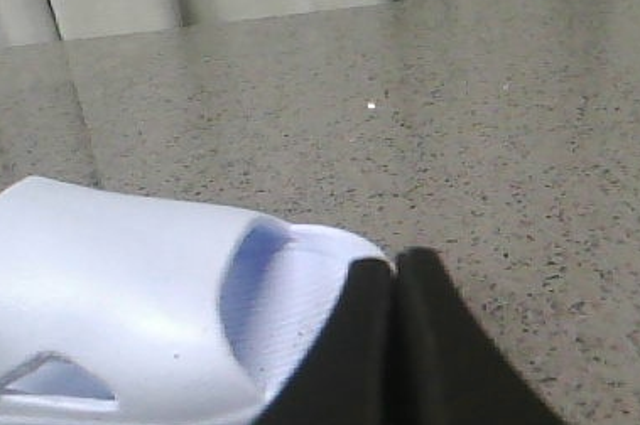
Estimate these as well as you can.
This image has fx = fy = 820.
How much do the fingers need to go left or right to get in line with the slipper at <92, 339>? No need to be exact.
left by 3 inches
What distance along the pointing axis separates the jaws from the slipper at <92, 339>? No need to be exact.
around 3 inches
